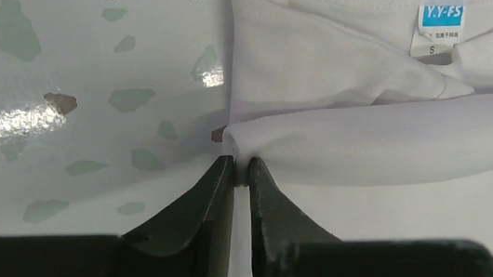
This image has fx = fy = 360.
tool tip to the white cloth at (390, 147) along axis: 14 mm.
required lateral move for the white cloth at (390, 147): Right.
